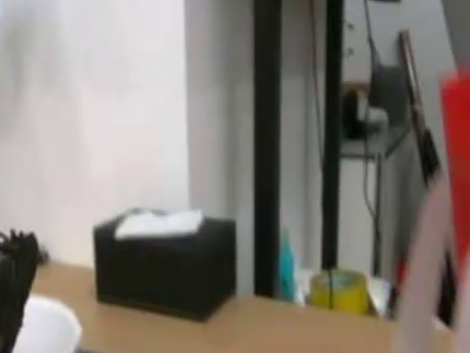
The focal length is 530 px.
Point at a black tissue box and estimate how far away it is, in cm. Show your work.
Pixel: (180, 277)
Edges: (95, 267), (235, 269)
Size in pixels = sqrt((235 - 95)^2 + (269 - 267)^2) = 140 px
Real size: about 22.6 cm
Distance = focal length * real size / size in pixels = 530 * 22.6 / 140 = 85.6 cm
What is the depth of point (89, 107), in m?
0.975
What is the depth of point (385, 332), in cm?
75.5
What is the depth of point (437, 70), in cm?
270.8
